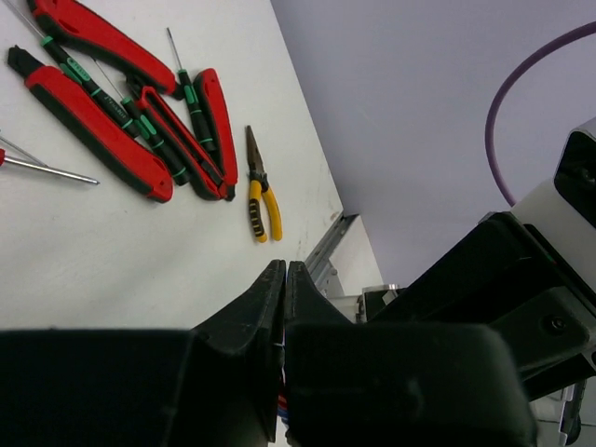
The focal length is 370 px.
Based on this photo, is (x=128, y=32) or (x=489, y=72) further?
(x=489, y=72)

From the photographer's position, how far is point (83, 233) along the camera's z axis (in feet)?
0.959

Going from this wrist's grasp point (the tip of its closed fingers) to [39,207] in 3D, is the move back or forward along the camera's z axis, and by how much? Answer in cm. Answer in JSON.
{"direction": "forward", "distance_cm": 11.8}

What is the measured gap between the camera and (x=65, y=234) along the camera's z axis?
0.922 feet

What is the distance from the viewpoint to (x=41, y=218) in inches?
10.55

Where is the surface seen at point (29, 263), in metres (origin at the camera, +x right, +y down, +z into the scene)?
(-0.194, 0.025, 0.256)

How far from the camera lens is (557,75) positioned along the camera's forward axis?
564mm

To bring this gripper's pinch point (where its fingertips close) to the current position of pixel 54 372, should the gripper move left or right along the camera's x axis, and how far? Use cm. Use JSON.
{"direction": "left", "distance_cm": 1.6}

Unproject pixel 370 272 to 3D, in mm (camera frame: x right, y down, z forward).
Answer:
(153, 97, 801)

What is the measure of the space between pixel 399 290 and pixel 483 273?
36.5 centimetres

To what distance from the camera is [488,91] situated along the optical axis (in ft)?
1.998

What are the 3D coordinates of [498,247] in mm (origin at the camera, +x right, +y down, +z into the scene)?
(80, 8, 146)

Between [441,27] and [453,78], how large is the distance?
0.084m

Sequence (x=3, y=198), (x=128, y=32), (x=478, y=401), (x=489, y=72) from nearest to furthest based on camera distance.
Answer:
1. (x=478, y=401)
2. (x=3, y=198)
3. (x=128, y=32)
4. (x=489, y=72)

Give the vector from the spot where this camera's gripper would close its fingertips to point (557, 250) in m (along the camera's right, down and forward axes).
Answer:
(0.114, -0.007, 0.002)

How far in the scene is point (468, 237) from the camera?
15.5 cm

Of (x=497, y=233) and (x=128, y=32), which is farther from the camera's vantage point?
(x=128, y=32)

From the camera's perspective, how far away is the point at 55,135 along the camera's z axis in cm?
28.6

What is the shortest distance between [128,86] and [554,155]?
653 millimetres

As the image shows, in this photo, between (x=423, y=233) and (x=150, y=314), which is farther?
(x=423, y=233)

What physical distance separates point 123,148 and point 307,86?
19.01 inches

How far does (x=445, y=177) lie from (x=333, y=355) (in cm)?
72.6

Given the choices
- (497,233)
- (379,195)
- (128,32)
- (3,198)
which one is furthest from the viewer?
(379,195)

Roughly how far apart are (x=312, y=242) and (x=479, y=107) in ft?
1.218

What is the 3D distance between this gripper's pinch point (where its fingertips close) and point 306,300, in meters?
0.052

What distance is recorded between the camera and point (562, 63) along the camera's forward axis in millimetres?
555

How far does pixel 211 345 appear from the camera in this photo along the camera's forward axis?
4.3 cm
